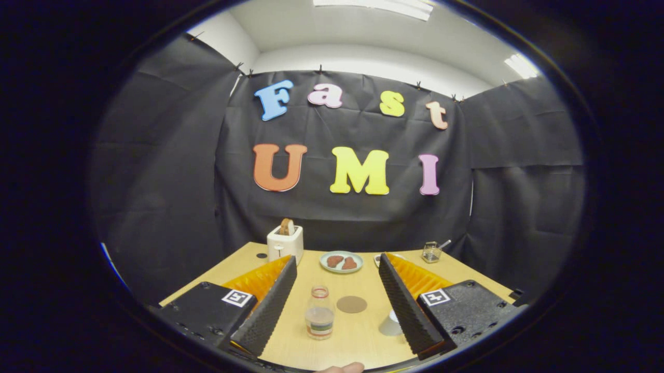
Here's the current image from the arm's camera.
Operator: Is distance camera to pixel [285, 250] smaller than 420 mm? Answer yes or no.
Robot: no
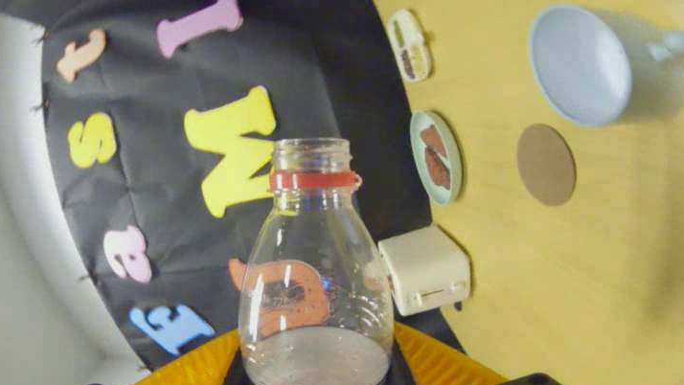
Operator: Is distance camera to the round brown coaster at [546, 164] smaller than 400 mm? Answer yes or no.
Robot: yes
